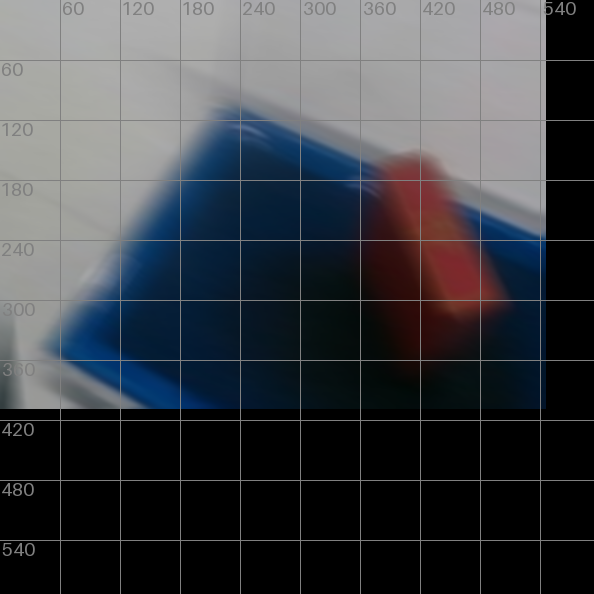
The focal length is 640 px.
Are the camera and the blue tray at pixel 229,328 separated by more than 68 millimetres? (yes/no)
yes
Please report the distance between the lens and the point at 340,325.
149 millimetres
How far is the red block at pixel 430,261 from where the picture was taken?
110 millimetres
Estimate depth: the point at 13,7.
229 millimetres
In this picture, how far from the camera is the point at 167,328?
149 millimetres
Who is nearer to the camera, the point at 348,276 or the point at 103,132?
the point at 348,276
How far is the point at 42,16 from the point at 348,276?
148 millimetres
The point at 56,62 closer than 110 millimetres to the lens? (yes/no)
no
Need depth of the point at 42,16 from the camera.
226 millimetres
